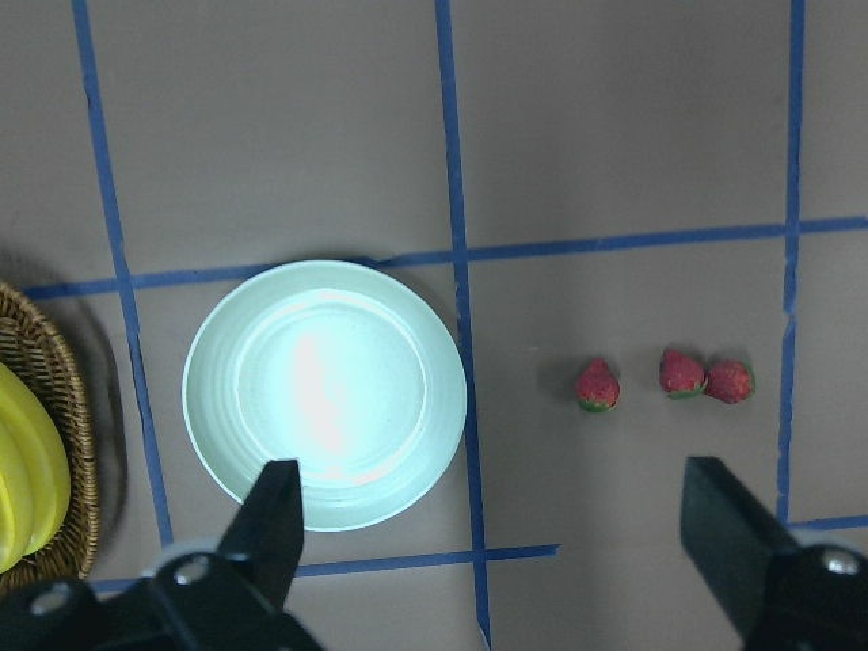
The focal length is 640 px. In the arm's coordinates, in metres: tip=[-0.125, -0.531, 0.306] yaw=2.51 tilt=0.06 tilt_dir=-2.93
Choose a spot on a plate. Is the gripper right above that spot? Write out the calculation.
Plate: pixel (323, 366)
Spot straight below the gripper: (453, 311)
Error right in the picture ≈ -0.094 m
Error up in the picture ≈ -0.038 m
Picture right, in the arm's axes = (cos(yaw), sin(yaw)) = (cos(2.51), sin(2.51)) = (-0.807, 0.590)
Picture up, in the arm's axes = (-sin(yaw), cos(yaw)) = (-0.590, -0.807)
Move = error right × picture right + error up × picture up = -0.094 × (-0.807, 0.590) + (-0.038) × (-0.590, -0.807) = (0.098, -0.025) m
Goal = tip + move = (-0.125, -0.531) + (0.098, -0.025) = (-0.027, -0.556) m
Length of the move = √(0.098² + (-0.025)²) = 0.101 m
Lined up (within 0.02 m)? 0.101 ≥ 0.02, so no
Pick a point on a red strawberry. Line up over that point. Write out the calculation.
Red strawberry: pixel (598, 389)
Spot straight below the gripper: (453, 311)
Error right in the picture ≈ 0.100 m
Error up in the picture ≈ -0.055 m
Picture right, in the arm's axes = (cos(yaw), sin(yaw)) = (cos(2.51), sin(2.51)) = (-0.807, 0.590)
Picture up, in the arm's axes = (-sin(yaw), cos(yaw)) = (-0.590, -0.807)
Move = error right × picture right + error up × picture up = 0.100 × (-0.807, 0.590) + (-0.055) × (-0.590, -0.807) = (-0.048, 0.103) m
Goal = tip + move = (-0.125, -0.531) + (-0.048, 0.103) = (-0.173, -0.428) m
Length of the move = √((-0.048)² + 0.103²) = 0.114 m
Lined up before moving (within 0.02 m)? 0.114 ≥ 0.02, so no
